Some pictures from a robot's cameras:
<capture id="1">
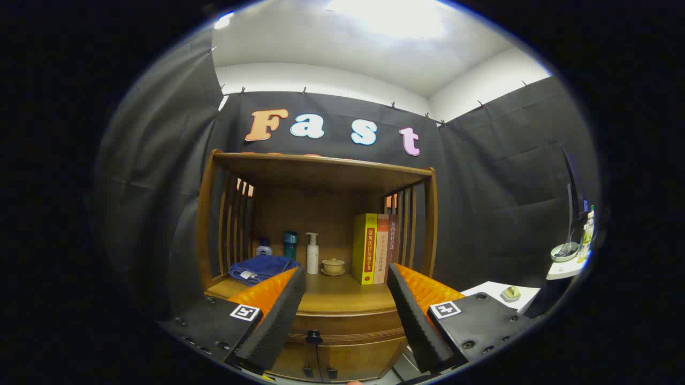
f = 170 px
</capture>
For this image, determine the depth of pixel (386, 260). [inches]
26.1

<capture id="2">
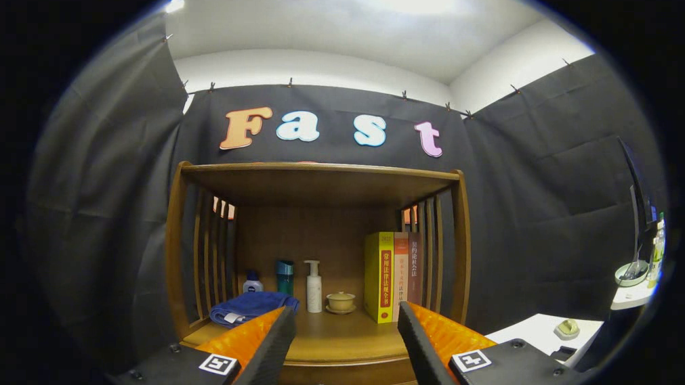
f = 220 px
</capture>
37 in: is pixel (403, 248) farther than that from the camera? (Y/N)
N

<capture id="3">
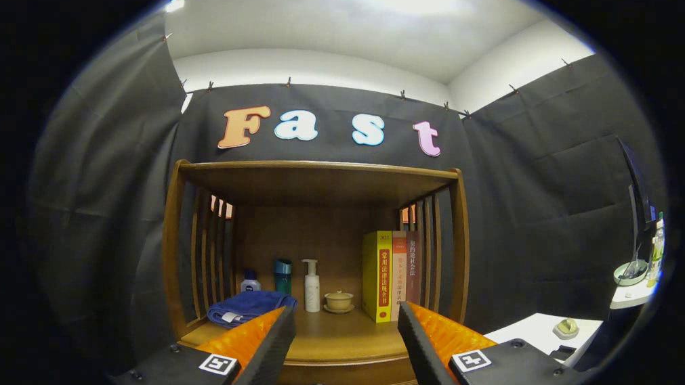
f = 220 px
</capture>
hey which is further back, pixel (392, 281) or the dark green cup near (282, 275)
dark green cup near (282, 275)

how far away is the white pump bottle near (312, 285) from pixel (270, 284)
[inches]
6.8

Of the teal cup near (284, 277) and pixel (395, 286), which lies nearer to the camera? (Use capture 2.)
pixel (395, 286)

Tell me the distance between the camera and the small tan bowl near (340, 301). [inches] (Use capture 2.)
27.6

